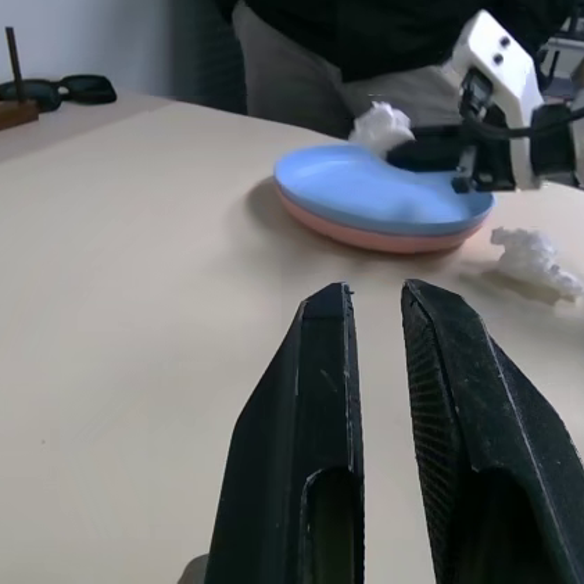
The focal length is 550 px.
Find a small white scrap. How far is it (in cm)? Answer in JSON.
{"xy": [527, 258], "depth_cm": 41.1}
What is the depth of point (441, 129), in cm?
41.4
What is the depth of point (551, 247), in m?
0.42
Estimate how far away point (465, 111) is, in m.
0.37
